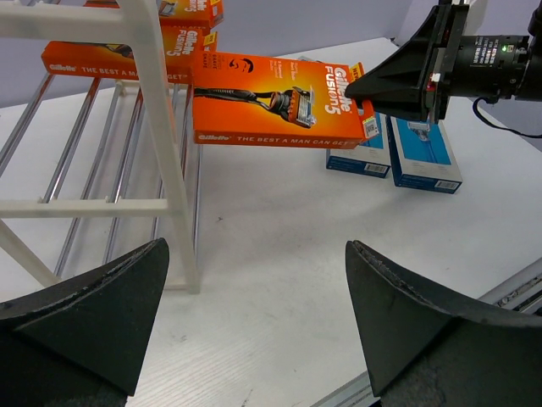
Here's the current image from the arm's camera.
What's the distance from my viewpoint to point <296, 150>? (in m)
roughly 0.65m
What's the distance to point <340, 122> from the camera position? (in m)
roughly 0.35m
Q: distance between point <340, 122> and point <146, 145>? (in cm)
roughly 40cm
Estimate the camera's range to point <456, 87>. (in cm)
roughly 32cm
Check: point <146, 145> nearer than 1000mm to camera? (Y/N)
Y
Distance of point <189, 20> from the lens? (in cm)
roughly 47cm
